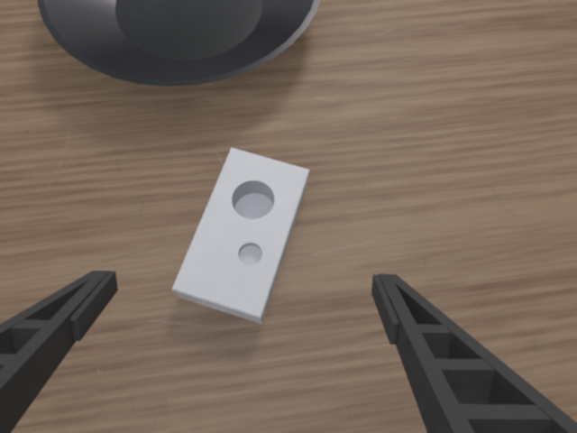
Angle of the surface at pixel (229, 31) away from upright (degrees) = 90
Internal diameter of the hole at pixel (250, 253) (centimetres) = 1
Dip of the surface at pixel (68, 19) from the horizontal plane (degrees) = 35
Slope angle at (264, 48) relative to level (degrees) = 35
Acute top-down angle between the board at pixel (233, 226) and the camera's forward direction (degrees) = 13
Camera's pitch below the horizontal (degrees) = 67
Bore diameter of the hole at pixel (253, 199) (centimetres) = 2
